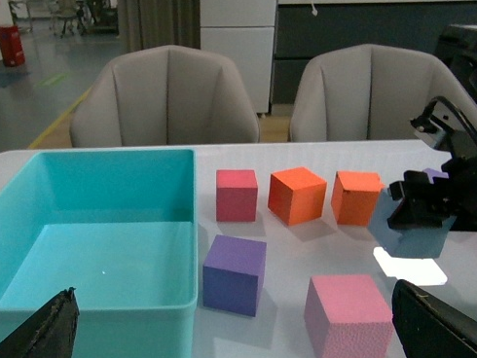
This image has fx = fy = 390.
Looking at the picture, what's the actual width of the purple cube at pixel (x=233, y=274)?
That'd be about 2.4 inches.
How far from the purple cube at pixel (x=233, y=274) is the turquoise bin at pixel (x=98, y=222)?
Around 10.5 inches, point to point.
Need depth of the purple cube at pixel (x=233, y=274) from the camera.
Close to 15.3 inches.
